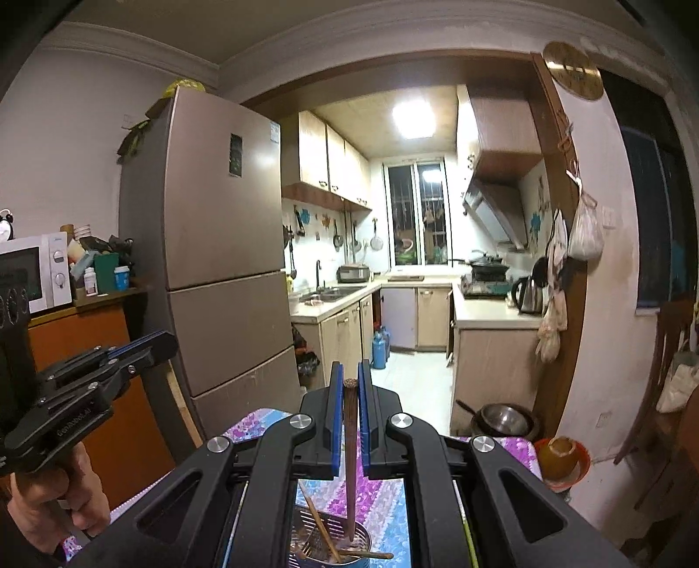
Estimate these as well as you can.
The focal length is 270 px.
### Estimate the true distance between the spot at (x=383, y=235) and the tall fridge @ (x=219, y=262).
8.8 feet

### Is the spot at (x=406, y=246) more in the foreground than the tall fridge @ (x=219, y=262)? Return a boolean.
false

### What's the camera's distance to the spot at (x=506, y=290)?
5.4 feet

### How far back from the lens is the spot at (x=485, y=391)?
4.3 feet

